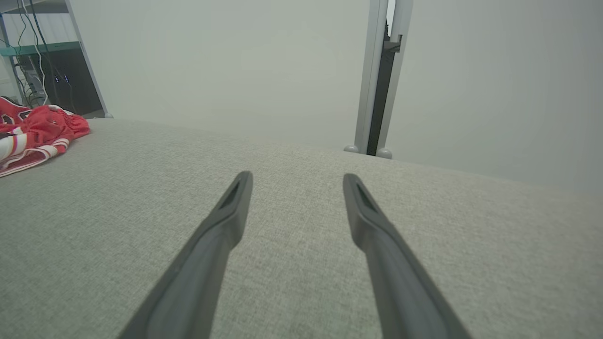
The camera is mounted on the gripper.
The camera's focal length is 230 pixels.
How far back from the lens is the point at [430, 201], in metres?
around 0.206 m
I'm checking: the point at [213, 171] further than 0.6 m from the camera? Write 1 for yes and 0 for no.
0
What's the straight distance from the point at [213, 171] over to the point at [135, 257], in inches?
around 4.5 in
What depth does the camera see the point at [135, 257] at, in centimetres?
around 14.7 cm
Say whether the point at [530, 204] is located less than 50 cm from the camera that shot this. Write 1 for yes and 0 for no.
1
